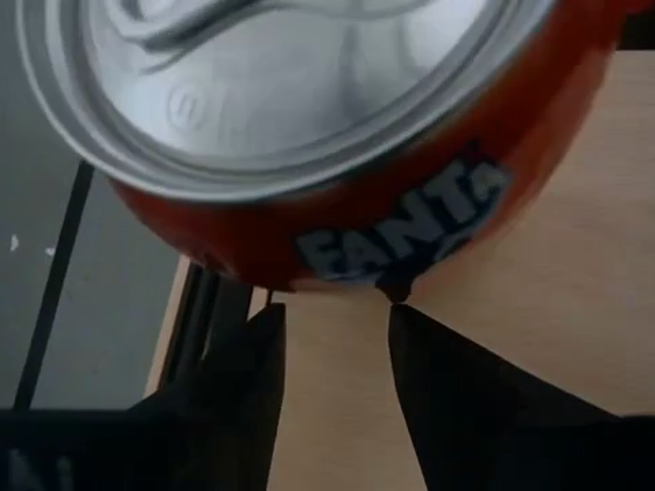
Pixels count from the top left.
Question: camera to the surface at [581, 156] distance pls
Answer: 14.7 cm.

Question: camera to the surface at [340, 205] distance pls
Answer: 7.7 cm.

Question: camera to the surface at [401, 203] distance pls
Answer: 7.7 cm.

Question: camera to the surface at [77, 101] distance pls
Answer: 8.2 cm.

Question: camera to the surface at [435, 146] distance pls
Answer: 7.4 cm.

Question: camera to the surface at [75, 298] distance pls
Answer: 134.5 cm.

